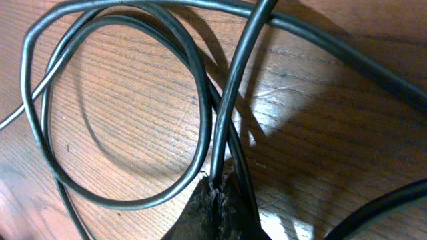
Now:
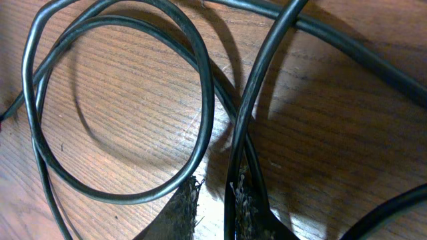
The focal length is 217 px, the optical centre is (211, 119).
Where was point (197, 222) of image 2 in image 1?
hidden
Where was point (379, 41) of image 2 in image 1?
[359, 33]
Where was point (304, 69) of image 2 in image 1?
[283, 66]
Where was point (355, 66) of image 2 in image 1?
[335, 61]
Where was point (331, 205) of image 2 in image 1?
[317, 206]
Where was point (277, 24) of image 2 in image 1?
[249, 24]
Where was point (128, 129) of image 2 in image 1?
[123, 130]
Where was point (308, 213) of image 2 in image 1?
[295, 214]
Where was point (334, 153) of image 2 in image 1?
[318, 152]
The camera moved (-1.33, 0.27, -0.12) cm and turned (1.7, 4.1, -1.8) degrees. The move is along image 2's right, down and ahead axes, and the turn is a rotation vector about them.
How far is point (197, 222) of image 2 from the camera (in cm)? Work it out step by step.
Same point in image 1: hidden, so can't triangulate
Depth by eye ≈ 11.2 cm
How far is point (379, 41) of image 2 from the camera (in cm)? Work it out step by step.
Same point in image 1: (359, 33)
Lens distortion: small
Corrected for the turn = (359, 33) rotated by (-1.7, -4.1, 1.8) degrees = (338, 48)
Disparity in x = 338 - 379 = -41 px
Pixels from centre = 338 - 211 = 127 px
Depth = (focal length · move right - pixels from centre · move ahead) / disparity = (217 · (-1.33) - 127 · (-0.12)) / (-41) = (-288.61 - (-15.24)) / (-41) = -273.37 / (-41) = 6.7 cm
